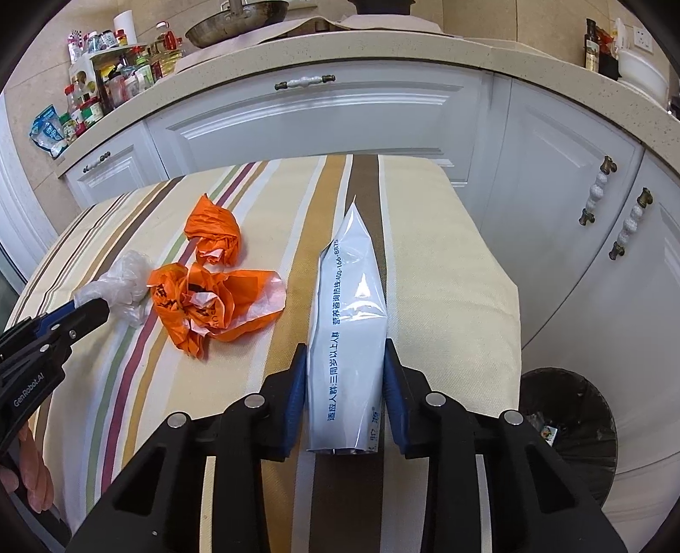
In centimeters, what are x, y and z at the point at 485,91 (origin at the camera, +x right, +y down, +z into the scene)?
(31.9, -41.4, 41.3)

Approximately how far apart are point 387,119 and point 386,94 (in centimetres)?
5.8

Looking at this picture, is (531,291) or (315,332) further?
(531,291)

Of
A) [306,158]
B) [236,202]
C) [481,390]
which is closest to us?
[481,390]

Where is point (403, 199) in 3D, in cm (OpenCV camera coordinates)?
(5.4, -6.7, 21.6)

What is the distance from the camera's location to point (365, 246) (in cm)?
13.1

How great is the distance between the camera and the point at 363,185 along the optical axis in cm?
23.7

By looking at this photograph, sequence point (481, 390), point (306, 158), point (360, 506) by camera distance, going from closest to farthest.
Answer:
point (360, 506), point (481, 390), point (306, 158)

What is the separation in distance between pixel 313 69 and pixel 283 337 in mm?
501

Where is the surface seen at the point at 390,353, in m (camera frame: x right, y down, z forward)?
(0.021, 0.032, 0.105)

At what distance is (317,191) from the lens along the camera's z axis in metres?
0.238

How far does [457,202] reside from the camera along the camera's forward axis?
0.695ft

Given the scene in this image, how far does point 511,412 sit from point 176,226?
29.5 centimetres

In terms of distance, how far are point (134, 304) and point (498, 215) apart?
0.676 m

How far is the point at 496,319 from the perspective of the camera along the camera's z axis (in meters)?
0.130

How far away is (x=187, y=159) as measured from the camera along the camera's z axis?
508 millimetres

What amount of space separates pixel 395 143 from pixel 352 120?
4.40 inches

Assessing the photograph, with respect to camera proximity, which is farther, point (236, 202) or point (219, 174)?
point (219, 174)

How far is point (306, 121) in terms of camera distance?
475 mm

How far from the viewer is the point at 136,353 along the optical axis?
135mm

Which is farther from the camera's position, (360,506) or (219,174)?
(219,174)

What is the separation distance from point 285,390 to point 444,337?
84 mm

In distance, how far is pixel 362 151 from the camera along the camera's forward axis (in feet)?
1.760
